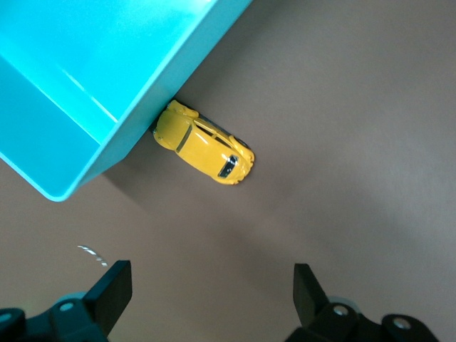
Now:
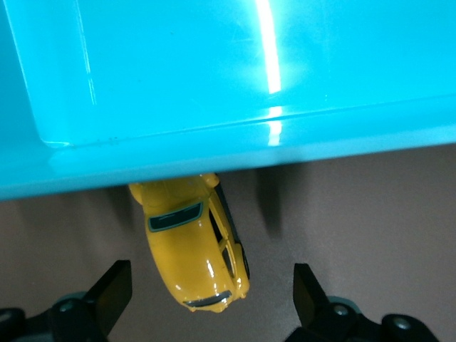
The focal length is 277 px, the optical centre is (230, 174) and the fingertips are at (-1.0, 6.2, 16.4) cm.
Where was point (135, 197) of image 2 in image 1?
[165, 147]
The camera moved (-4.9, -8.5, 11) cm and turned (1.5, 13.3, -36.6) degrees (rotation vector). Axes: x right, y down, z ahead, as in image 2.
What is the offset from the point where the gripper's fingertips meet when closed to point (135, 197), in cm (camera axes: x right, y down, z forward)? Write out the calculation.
Same point in image 1: (165, 147)
Lens distortion: small
Corrected for the turn = (165, 147) rotated by (-1.5, -13.3, 36.6) degrees = (127, 96)
Shift in y = 96 - 197 = -101 px
Pixels from centre = 96 - 174 = -78 px
Depth = (focal length * move down - pixels from centre * move ahead) / shift = (277 * (-8.5) - (-78) * 11) / (-101) = (-2354.5 - (-858)) / (-101) = -1496.5 / (-101) = 14.8 cm
Right of the camera = (x - centre x) * depth / focal length = (135 - 230) * 14.8 / 277 = -5.1 cm
Down from the camera = (y - centre y) * depth / focal length = (197 - 174) * 14.8 / 277 = 1.2 cm
Offset = (right, down, depth) - fingertips = (-5.1, 1.2, 14.8) - (-1.0, 6.2, 16.4) = (-4.1, -5.0, -1.6) cm
If I closed now, would that point be between the fingertips? no
